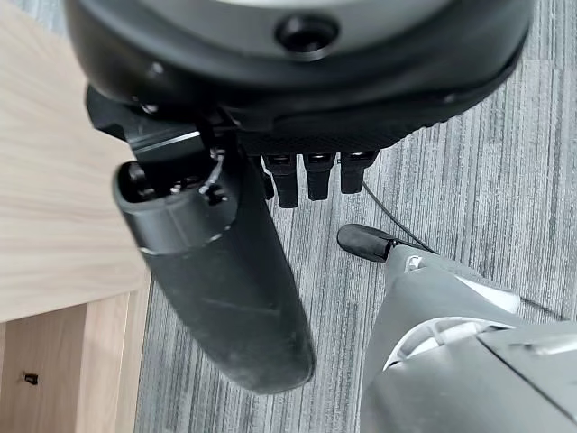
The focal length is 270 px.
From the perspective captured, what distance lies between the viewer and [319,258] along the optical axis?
565mm

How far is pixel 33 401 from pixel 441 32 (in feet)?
2.69

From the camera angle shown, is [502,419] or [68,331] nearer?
[502,419]

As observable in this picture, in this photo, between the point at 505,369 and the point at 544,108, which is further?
the point at 544,108

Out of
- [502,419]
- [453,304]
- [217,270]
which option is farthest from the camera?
[453,304]

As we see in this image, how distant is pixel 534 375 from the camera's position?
11.3cm

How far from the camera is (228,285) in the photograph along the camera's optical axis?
0.208ft

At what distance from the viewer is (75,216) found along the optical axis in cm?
41.6

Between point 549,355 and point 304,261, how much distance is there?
457mm

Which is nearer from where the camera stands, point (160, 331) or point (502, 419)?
point (502, 419)

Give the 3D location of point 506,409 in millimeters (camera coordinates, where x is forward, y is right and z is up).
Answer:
(102, 83, -70)

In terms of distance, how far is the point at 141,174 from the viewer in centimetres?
5.8

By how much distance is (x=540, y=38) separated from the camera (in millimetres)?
514

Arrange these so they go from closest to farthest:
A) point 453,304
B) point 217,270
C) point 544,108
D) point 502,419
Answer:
point 217,270 < point 502,419 < point 453,304 < point 544,108

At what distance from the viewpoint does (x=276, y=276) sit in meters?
0.07

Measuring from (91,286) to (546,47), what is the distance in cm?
94.8

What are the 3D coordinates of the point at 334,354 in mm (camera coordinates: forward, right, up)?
(561, 95, -265)

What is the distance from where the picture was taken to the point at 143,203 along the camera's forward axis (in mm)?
54

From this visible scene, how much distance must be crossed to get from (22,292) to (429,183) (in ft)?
2.23

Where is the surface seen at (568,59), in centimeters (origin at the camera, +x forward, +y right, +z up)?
(50.8, 54.2, 32.2)

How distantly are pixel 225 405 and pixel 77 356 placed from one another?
0.31m

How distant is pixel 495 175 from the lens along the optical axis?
52.2cm

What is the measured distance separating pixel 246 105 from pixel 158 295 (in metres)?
0.61
